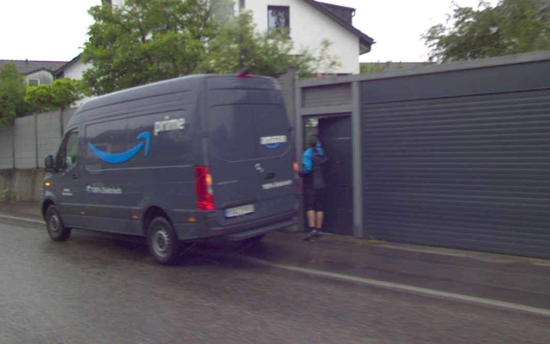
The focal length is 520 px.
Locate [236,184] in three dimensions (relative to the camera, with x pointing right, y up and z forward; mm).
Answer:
(-519, -169, 7078)

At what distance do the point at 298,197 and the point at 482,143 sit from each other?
2782 mm

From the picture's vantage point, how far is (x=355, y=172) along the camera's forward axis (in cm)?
872

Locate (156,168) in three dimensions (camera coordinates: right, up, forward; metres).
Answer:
(-1.67, 0.05, 7.34)

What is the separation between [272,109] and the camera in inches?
303

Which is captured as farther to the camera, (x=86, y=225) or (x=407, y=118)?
(x=86, y=225)

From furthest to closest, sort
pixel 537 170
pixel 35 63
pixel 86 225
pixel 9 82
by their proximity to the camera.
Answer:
pixel 35 63, pixel 9 82, pixel 86 225, pixel 537 170

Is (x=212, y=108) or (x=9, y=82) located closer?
(x=212, y=108)

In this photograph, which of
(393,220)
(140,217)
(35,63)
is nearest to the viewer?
(140,217)

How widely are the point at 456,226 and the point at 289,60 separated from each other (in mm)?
4567

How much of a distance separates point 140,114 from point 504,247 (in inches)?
218

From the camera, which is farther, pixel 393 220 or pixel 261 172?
pixel 393 220

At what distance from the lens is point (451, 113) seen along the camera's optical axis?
7613 mm

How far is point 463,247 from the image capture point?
7.61m

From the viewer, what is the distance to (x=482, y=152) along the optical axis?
7344mm

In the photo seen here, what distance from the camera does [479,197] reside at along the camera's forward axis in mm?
7427

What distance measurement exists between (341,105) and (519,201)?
10.6 feet

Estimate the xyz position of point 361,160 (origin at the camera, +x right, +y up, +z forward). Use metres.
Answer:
(1.45, 0.19, 8.68)

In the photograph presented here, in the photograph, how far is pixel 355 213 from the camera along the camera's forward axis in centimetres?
877

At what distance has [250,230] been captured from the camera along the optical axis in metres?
7.23

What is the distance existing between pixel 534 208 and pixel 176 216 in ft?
15.9

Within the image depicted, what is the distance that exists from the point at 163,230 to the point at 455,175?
437 cm

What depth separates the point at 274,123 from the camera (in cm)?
759
